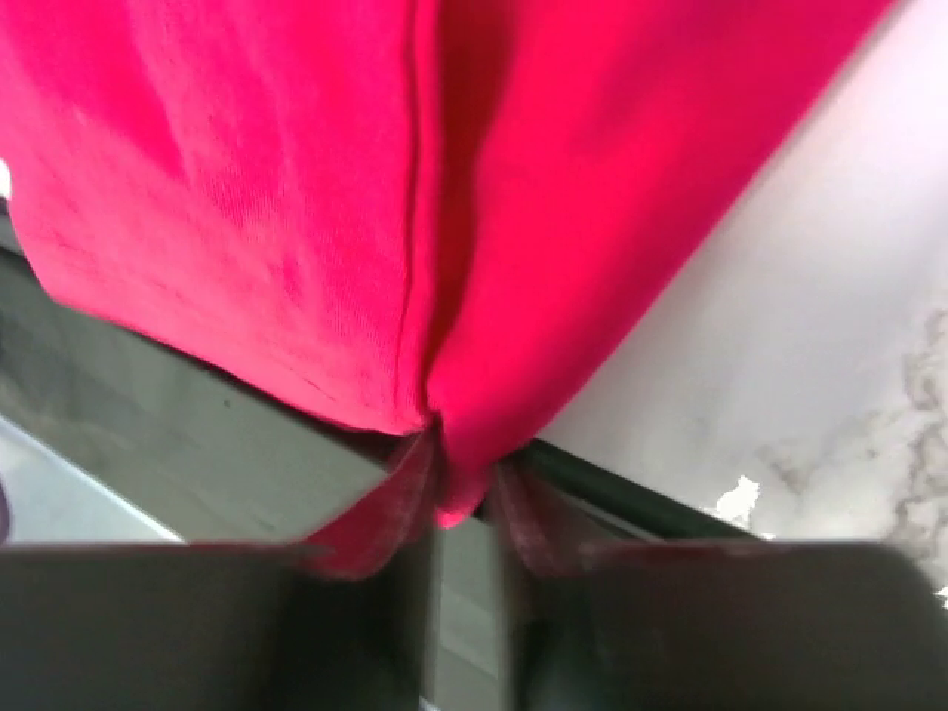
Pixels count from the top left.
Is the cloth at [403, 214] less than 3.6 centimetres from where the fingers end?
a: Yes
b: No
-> b
